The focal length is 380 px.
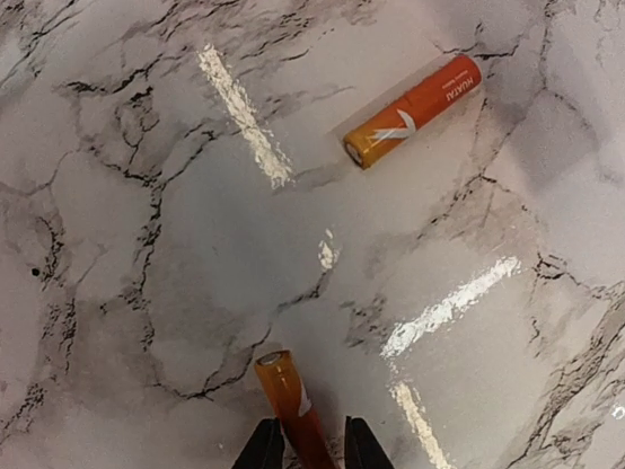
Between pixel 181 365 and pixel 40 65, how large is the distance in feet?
0.339

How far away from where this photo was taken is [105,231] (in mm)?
95

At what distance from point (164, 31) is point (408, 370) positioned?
12.1cm

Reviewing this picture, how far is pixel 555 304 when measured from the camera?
10.5cm

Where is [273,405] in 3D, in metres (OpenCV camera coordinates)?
(-0.010, 0.044, 0.091)

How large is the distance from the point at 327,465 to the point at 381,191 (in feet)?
0.254

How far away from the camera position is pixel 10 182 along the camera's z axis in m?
0.092

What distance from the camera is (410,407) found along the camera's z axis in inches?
4.05

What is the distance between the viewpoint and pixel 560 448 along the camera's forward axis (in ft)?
0.355

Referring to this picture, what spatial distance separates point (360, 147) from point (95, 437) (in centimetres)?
12.0

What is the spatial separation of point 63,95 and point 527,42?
147mm

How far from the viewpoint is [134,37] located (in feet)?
0.305

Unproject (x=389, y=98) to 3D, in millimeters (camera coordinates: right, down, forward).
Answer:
(21, -37, 99)

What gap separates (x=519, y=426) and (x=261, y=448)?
0.090m

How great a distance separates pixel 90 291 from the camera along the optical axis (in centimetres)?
9.6

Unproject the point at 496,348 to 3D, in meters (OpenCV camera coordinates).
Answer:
(0.057, 0.035, 0.104)

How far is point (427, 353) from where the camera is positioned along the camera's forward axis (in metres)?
0.102

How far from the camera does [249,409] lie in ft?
0.328
